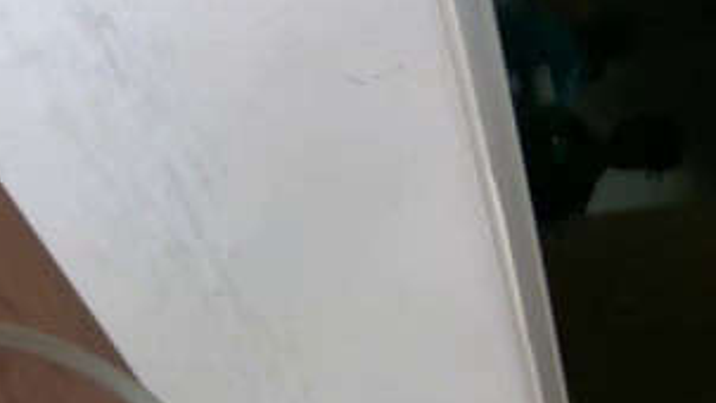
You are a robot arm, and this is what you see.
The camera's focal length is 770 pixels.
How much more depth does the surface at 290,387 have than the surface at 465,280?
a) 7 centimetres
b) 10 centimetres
b)

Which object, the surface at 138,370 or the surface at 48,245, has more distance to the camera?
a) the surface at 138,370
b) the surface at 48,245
a)

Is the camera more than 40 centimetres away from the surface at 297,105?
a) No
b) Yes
b)

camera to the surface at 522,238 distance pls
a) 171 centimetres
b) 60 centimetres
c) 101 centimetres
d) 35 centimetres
b)

